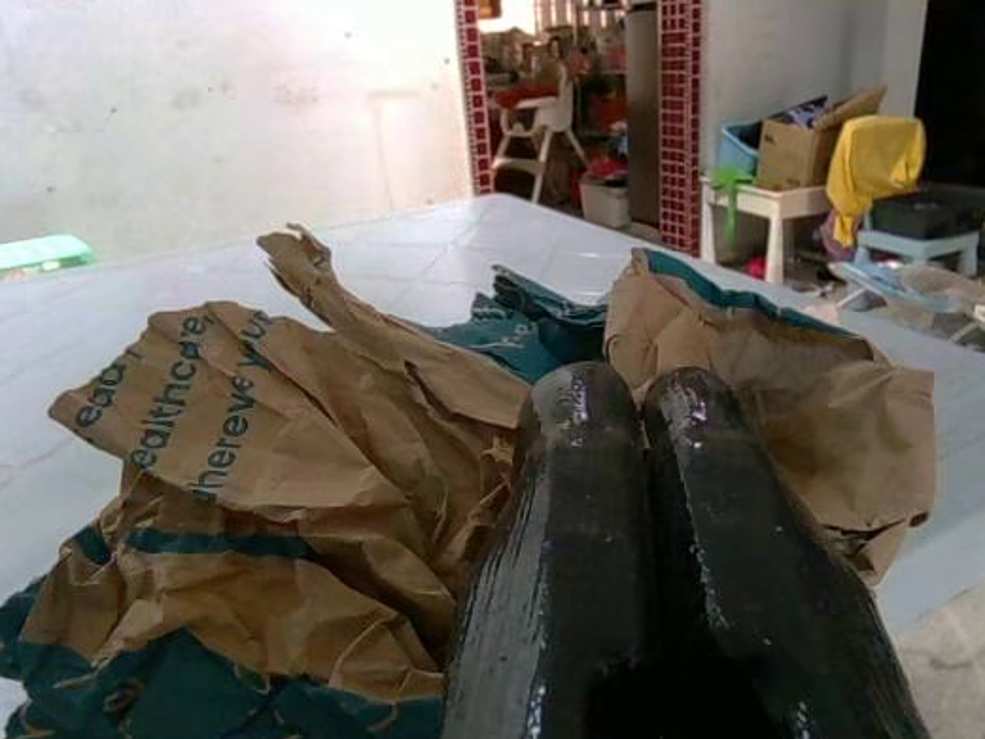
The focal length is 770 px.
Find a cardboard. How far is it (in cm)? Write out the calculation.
Position in the image: (842, 416)
Opposite edges: (632, 262), (931, 503)
Span in the image = √((931 − 632)² + (503 − 262)²) = 384 px
Actual span ≈ 5.8 cm
Distance from the camera = focal length × actual span / span in the image = 770 × 5.8 / 384 = 11.6 cm
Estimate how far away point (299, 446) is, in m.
0.107
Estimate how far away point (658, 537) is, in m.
0.069
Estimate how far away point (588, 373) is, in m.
0.090
